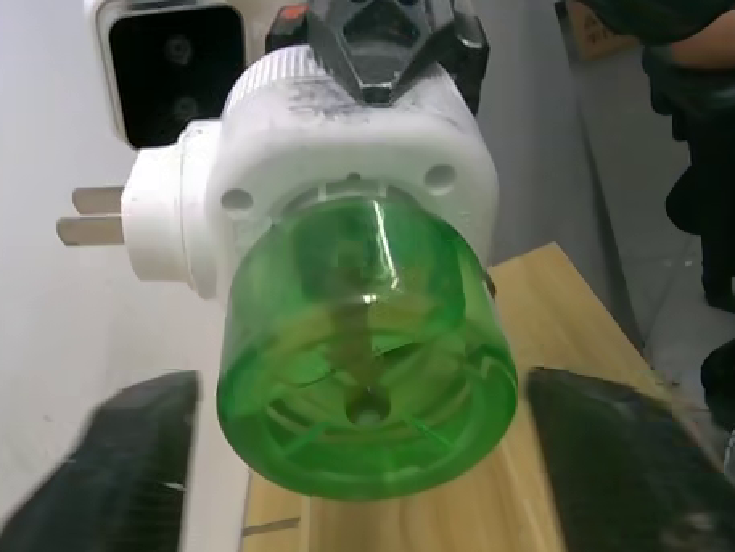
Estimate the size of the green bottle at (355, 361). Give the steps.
Physical size ≈ 4.7 cm
Opposite edges: (305, 209), (400, 495)
Size in pixels = √((400 − 305)² + (495 − 209)²) = 301 px
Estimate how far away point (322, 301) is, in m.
0.086
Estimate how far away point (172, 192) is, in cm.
11.8
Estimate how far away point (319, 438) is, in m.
0.095
